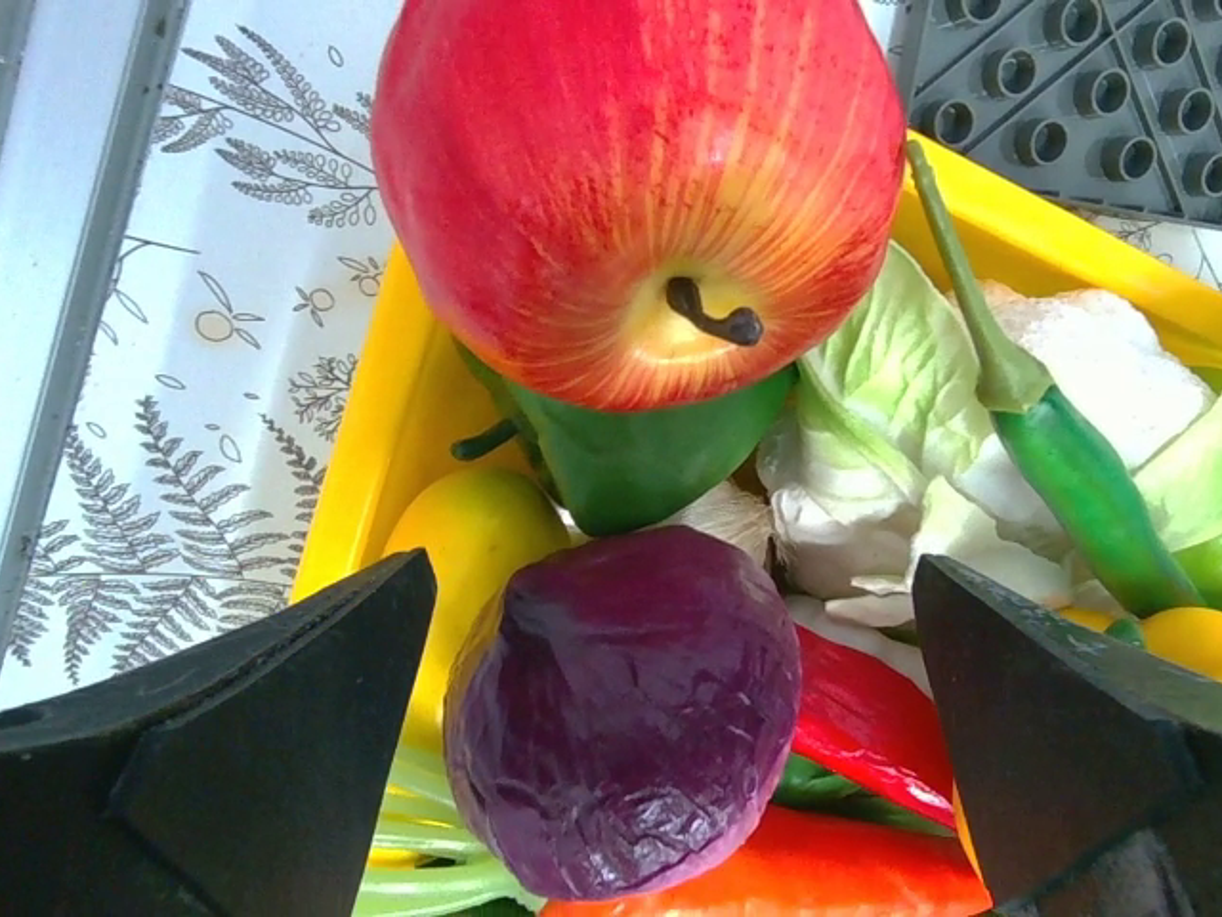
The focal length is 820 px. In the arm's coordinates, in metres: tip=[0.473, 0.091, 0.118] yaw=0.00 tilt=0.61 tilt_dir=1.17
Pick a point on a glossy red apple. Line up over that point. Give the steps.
Glossy red apple: pixel (640, 148)
Spot straight below the gripper: (660, 554)
Offset right in the image ≈ -0.012 m
Offset up in the image ≈ 0.069 m
Image right, in the arm's axes = (cos(yaw), sin(yaw)) = (cos(0.00), sin(0.00)) = (1.000, 0.000)
Image up, in the arm's axes = (-sin(yaw), cos(yaw)) = (0.000, 1.000)
Move = offset right × image right + offset up × image up = -0.012 × (1.000, 0.000) + 0.069 × (0.000, 1.000) = (-0.012, 0.069) m
Target = tip + move = (0.473, 0.091) + (-0.012, 0.069) = (0.461, 0.160) m
Length of the move = √((-0.012)² + 0.069²) = 0.070 m
Lined up before moving (within 0.02 m)? 0.070 ≥ 0.02, so no
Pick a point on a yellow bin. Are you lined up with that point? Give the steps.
Yellow bin: pixel (1039, 249)
Spot straight below the gripper: (660, 554)
Offset right in the image ≈ 0.100 m
Offset up in the image ≈ 0.053 m
Image right, in the arm's axes = (cos(yaw), sin(yaw)) = (cos(0.00), sin(0.00)) = (1.000, 0.000)
Image up, in the arm's axes = (-sin(yaw), cos(yaw)) = (0.000, 1.000)
Move = offset right × image right + offset up × image up = 0.100 × (1.000, 0.000) + 0.053 × (0.000, 1.000) = (0.100, 0.053) m
Target = tip + move = (0.473, 0.091) + (0.100, 0.053) = (0.573, 0.144) m
Length of the move = √(0.100² + 0.053²) = 0.113 m
Lined up (within 0.02 m)? 0.113 ≥ 0.02, so no
